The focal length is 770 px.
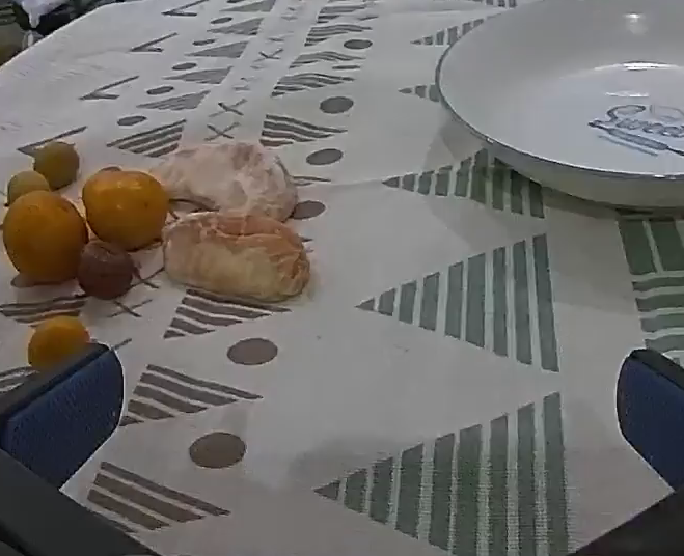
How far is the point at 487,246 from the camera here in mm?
308

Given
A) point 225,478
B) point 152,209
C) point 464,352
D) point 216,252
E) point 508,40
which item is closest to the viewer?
point 225,478

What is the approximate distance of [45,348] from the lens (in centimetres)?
28.0

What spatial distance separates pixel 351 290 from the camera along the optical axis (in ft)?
0.99

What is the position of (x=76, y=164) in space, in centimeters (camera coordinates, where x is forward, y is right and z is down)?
(41.5, -15.0, -6.1)

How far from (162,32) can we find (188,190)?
0.942 ft

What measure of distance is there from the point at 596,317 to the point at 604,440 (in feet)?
0.19

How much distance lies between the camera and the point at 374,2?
556 mm

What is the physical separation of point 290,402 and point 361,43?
0.31 meters

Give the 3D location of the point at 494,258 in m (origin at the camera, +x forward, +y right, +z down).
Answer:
(0.301, 0.060, -0.007)

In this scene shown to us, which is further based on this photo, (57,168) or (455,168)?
(57,168)

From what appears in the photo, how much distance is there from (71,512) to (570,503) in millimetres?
172

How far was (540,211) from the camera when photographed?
320 mm

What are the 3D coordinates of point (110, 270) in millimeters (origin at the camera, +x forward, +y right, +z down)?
(318, -98, -2)

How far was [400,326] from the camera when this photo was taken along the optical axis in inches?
11.10

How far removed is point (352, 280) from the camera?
1.010 feet

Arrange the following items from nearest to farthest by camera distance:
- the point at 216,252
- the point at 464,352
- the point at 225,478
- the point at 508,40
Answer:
the point at 225,478 → the point at 464,352 → the point at 216,252 → the point at 508,40

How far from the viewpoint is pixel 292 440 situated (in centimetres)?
24.7

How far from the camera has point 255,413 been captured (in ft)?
0.85

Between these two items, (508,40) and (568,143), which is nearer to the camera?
(568,143)

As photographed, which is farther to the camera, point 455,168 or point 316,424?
point 455,168

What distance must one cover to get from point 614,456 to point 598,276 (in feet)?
0.28

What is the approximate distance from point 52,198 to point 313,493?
0.626 feet
